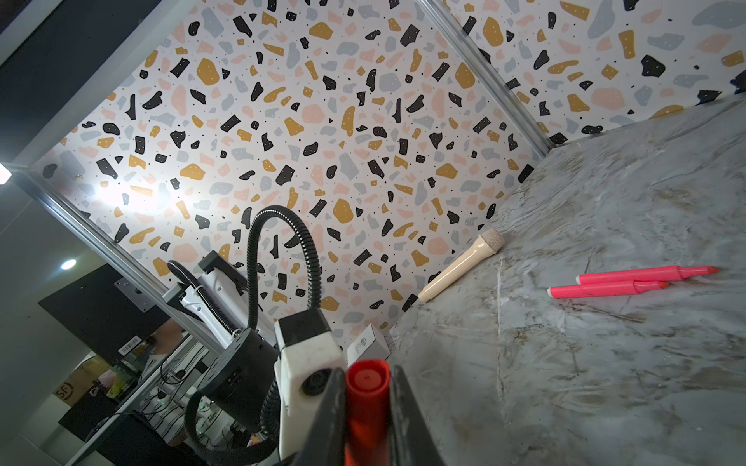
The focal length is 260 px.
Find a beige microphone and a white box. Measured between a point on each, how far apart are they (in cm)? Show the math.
Beige microphone: pixel (488, 243), depth ≈ 55.5 cm
White box: pixel (369, 346), depth ≈ 60.9 cm
Gap across the image ≈ 33.9 cm
Depth gap = 60.9 − 55.5 = 5.4 cm
Distance = √(gap across the image² + depth gap²) = √(33.9² + 5.4²) = 34.3 cm
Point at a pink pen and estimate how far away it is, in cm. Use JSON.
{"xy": [612, 288], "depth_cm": 31.5}
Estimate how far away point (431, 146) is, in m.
0.753
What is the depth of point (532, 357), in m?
0.343
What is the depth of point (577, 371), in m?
0.292
